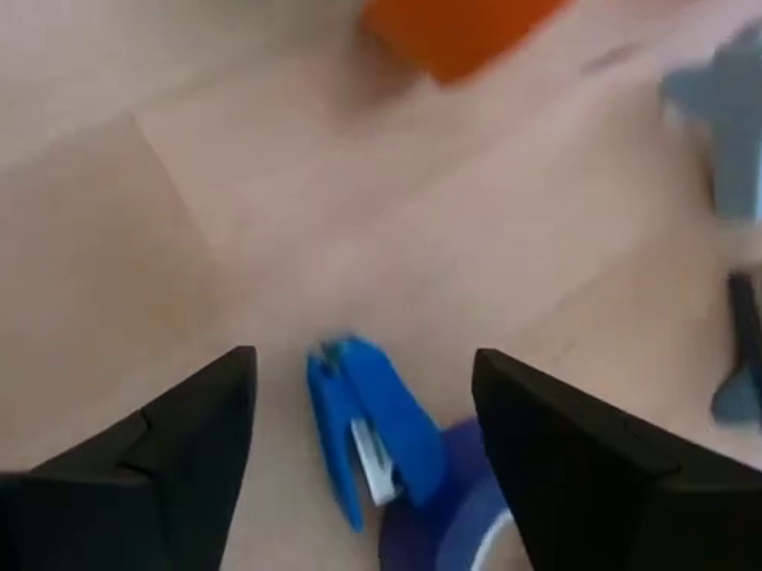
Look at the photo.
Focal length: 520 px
horizontal and vertical end effector correction for the small blue stapler at pixel (365, 430)	left 0.002 metres and down 0.011 metres
three-part gripper move to the blue tape roll at pixel (465, 503)	right 0.019 metres, down 0.025 metres and back 0.011 metres
